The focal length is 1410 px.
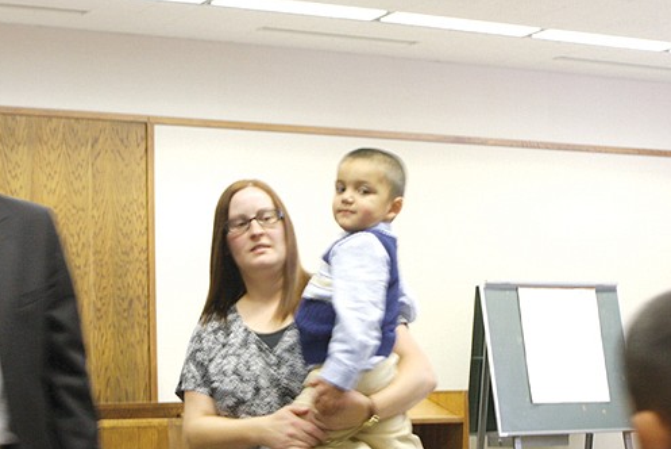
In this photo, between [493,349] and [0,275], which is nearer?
[0,275]

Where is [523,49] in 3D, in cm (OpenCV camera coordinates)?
(126, -117, 947)

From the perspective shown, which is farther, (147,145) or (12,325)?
(147,145)

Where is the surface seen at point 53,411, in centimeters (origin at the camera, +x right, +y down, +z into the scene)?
(-58, 38, 291)

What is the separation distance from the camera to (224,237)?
3143 mm

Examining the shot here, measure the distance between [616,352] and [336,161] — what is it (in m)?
2.40

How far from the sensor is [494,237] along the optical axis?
995cm

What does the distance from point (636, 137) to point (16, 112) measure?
4.65 metres

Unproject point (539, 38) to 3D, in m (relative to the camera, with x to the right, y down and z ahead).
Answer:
(1.32, -1.20, 9.15)

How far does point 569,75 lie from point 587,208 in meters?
0.99

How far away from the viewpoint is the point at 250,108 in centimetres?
919

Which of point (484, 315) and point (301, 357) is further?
point (484, 315)

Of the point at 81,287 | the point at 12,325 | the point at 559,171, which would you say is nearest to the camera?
the point at 12,325

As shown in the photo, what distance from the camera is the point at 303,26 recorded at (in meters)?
8.72

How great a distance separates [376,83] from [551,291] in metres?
1.85

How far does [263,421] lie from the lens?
9.41 ft

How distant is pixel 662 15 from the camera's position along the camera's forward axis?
8.51 metres

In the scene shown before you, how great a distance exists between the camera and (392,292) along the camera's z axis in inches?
125

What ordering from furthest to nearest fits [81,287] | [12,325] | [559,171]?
[559,171] → [81,287] → [12,325]

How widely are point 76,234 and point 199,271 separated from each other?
2.63 ft

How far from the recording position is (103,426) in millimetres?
7379

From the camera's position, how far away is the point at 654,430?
146 cm

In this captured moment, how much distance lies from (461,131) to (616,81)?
1.43 m
